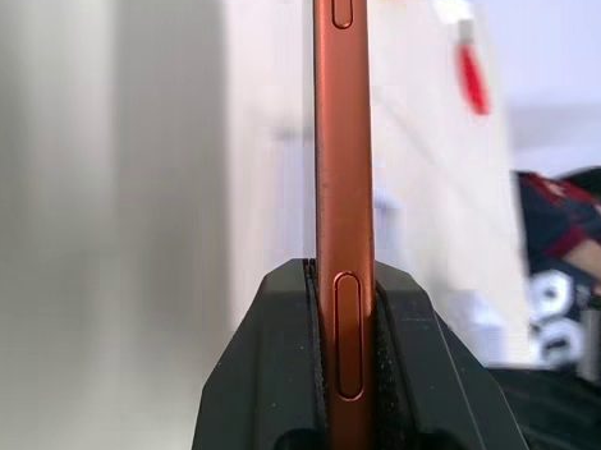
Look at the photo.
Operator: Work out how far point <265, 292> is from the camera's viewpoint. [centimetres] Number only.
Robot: 7.9
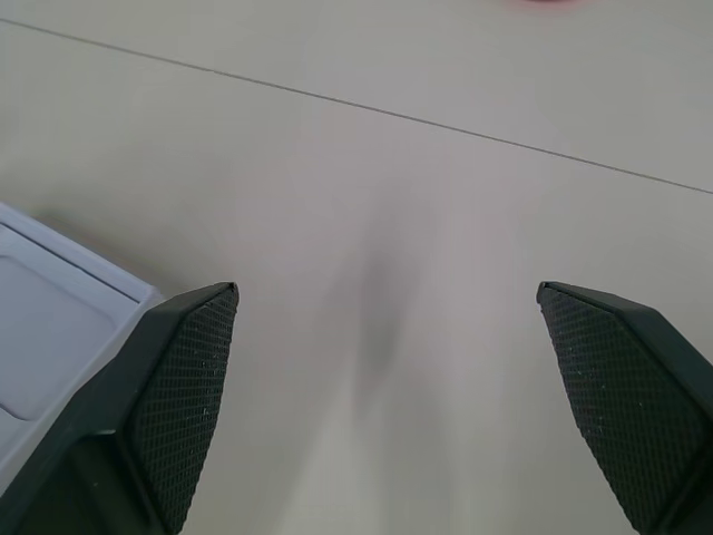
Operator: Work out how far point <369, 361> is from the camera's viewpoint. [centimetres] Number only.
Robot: 16.5
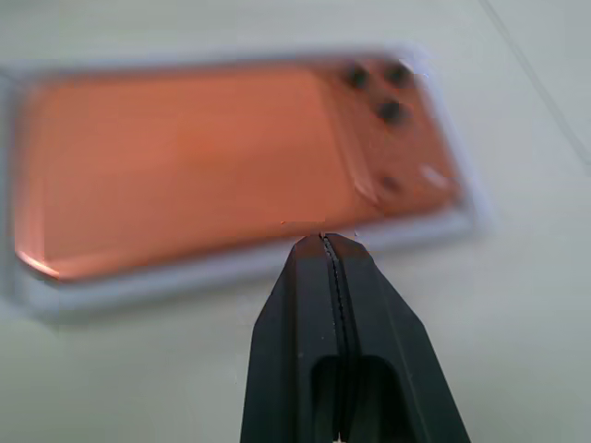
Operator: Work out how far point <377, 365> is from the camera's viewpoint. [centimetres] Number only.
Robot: 5.8
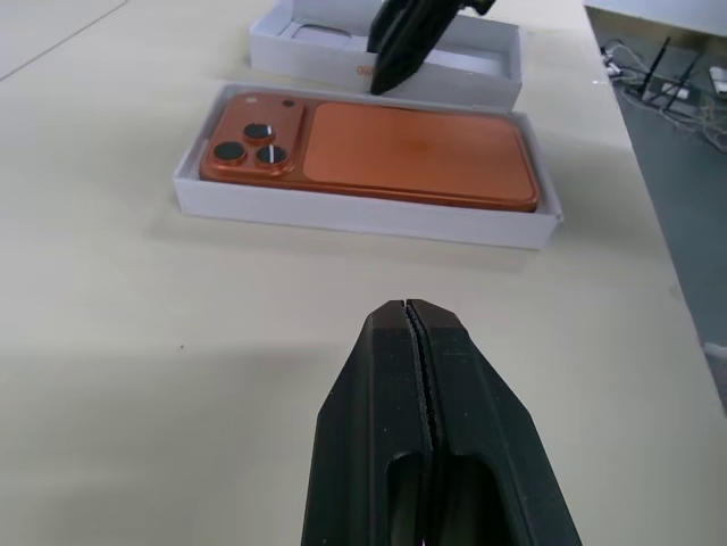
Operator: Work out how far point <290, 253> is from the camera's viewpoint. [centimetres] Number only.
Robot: 20.3
